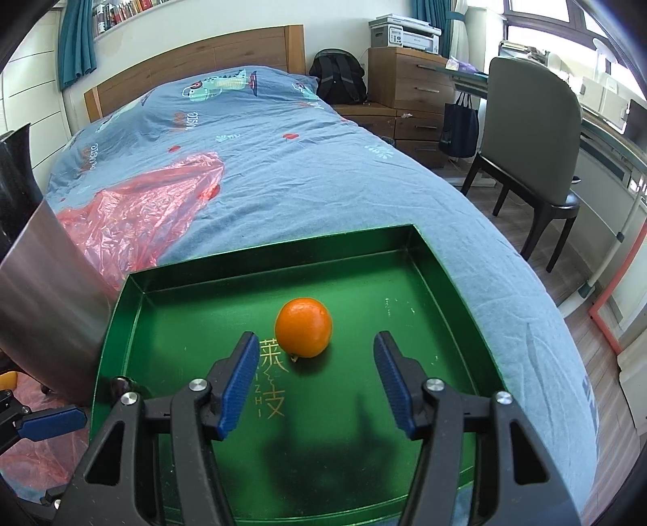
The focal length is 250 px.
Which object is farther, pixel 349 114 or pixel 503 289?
pixel 349 114

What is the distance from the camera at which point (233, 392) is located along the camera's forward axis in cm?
8.0

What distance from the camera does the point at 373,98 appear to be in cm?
136.0

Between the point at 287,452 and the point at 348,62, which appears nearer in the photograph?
the point at 287,452

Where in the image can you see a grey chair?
(530,133)

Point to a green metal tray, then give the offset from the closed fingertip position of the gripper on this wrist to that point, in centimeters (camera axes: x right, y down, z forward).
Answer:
[445,283], offset (10.4, -2.7, 5.4)

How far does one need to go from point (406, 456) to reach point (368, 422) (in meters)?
0.04

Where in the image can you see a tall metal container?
(45,316)

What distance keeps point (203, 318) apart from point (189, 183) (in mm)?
295

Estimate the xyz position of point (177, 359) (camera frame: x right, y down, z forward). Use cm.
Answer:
(-11.6, 7.4, 17.7)

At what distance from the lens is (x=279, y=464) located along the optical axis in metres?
0.12

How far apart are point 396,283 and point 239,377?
167 mm

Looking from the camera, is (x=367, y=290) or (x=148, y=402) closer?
(x=148, y=402)

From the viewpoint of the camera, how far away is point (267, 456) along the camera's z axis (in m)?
0.13

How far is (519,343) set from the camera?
15.4 cm

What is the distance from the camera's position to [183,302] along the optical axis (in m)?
0.22

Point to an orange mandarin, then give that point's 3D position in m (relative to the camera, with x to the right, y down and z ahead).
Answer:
(303,327), at (-0.008, 0.036, 0.158)

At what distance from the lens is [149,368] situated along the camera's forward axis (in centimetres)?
17.0

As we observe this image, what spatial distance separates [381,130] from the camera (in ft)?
4.29

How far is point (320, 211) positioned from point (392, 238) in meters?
0.10

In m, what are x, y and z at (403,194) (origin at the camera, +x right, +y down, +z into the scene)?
(0.122, -0.108, 0.322)
